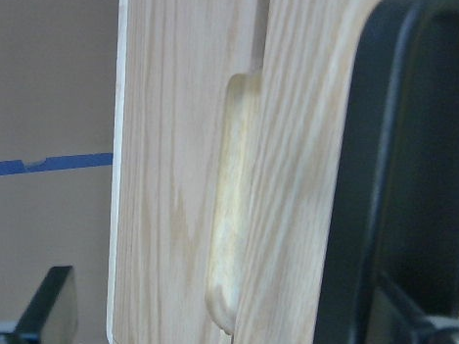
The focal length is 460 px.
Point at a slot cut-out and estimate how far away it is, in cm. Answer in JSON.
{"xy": [230, 206], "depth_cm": 22.4}
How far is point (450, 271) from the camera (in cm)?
13.4
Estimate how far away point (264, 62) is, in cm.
19.3
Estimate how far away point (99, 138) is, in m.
0.345
